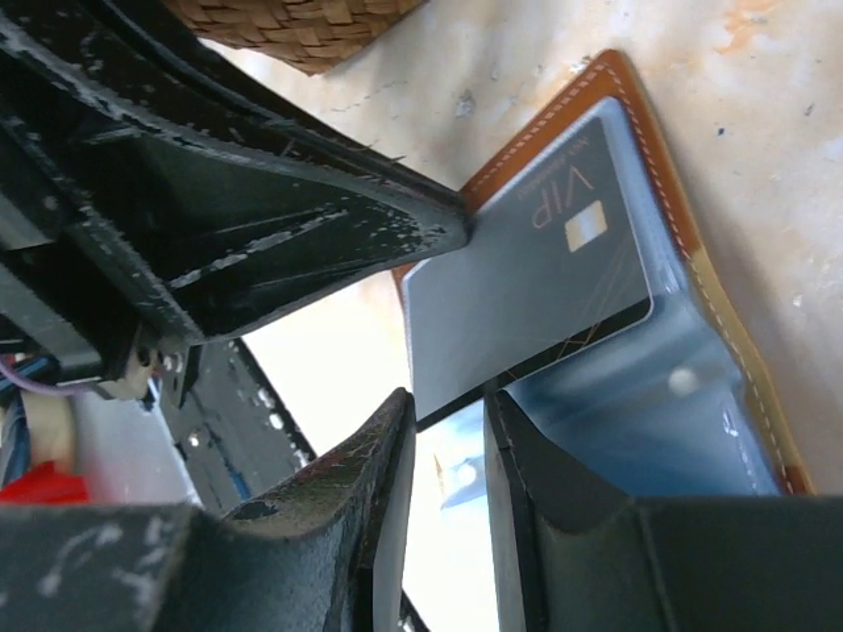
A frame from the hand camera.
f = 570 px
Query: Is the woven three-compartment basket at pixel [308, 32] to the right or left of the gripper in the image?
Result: left
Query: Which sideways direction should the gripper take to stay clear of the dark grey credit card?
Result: left
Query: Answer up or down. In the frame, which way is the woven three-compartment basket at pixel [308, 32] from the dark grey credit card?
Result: up
